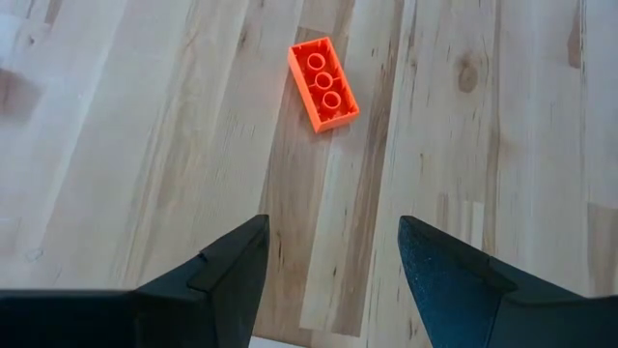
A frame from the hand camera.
the orange block seen at <323, 82> height off gripper centerline, wrist view (cm; positive means down) ... -4.2
forward distance from the fingertips along the tool axis to the orange block seen at <323, 82> (cm) ... 15.0
the orange block seen at <323, 82> lateral offset from the fingertips (cm; count right as positive) ... -0.1
